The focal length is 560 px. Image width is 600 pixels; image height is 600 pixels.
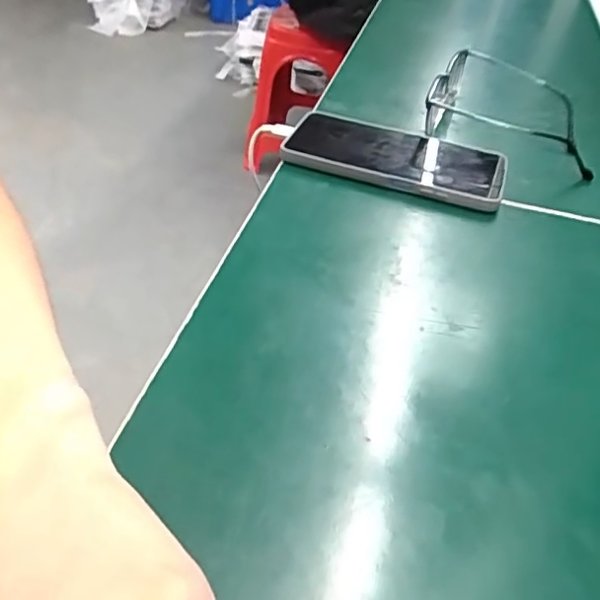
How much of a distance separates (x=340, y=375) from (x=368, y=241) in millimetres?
117

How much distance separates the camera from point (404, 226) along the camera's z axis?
0.38 metres

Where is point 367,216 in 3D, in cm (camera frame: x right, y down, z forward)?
(4.7, -5.7, 38.8)

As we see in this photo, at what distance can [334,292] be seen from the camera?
1.082ft

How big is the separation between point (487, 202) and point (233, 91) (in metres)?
1.91

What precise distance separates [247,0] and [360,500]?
2.69 metres

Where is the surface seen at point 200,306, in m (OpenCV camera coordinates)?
(-0.055, 0.004, 0.312)

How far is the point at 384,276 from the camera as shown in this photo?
0.34 m

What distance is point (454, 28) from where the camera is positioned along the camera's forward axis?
71.8cm

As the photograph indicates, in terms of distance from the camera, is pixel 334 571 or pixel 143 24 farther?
pixel 143 24

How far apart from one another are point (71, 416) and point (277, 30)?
1.48 m

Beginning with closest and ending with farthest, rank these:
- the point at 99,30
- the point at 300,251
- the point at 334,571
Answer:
the point at 334,571
the point at 300,251
the point at 99,30

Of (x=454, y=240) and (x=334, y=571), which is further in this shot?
(x=454, y=240)

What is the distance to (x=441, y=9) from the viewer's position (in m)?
0.78

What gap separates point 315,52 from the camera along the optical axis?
58.17 inches

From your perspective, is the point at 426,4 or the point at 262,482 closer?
the point at 262,482

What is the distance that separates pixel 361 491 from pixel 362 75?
1.511ft

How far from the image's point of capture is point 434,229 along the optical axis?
1.247 ft

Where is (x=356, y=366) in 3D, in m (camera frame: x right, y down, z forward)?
(0.029, 0.034, 0.286)

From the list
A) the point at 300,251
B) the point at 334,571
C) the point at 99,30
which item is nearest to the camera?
the point at 334,571

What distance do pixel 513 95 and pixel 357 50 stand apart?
17.3 cm

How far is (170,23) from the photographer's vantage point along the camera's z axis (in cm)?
249.5

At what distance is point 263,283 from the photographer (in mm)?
329
